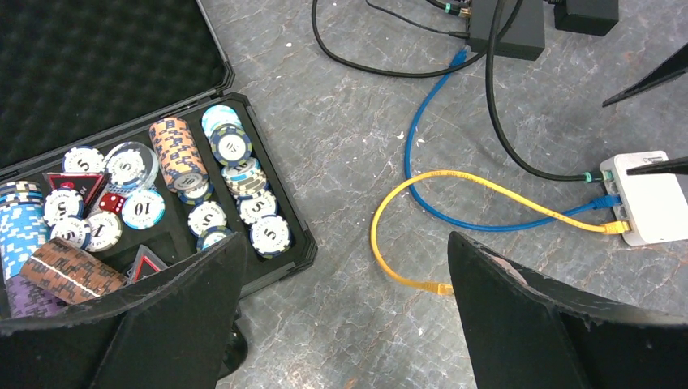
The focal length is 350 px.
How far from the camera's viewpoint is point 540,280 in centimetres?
9.2

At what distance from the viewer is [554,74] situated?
474mm

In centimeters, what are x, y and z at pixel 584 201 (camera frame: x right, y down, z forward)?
(27.9, 0.7, 41.3)

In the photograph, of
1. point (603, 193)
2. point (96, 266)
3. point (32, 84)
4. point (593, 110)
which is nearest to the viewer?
point (96, 266)

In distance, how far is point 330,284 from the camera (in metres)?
0.37

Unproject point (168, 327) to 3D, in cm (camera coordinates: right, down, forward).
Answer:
(-4.4, 3.2, 8.4)

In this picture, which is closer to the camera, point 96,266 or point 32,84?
point 96,266

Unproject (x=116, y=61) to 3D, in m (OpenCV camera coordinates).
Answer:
(-0.244, -0.140, 0.363)

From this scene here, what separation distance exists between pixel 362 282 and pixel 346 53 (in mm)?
305

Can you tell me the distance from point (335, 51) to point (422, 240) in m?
0.28

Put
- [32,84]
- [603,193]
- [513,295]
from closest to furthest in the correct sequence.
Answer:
[513,295], [32,84], [603,193]

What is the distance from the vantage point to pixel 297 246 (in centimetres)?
33.5

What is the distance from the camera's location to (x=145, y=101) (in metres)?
0.38

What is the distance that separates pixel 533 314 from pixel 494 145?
393 millimetres

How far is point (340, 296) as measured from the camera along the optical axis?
1.211 feet

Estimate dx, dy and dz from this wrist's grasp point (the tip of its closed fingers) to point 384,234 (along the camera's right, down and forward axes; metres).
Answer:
(0.041, 0.025, 0.244)

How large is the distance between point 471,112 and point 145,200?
15.34 inches

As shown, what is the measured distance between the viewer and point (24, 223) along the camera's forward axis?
31.9cm

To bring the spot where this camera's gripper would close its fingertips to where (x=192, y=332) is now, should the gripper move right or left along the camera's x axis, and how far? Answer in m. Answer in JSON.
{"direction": "left", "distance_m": 0.042}

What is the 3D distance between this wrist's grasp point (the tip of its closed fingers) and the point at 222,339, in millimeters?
60

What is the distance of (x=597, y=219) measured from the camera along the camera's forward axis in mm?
405

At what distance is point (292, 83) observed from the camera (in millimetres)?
459

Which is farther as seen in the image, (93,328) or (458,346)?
(458,346)

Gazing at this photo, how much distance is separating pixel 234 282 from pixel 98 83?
0.35m

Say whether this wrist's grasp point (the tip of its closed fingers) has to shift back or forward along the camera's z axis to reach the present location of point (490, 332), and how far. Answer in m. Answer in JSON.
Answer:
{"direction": "back", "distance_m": 0.047}

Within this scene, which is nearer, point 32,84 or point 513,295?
point 513,295

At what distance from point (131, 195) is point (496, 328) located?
0.36m
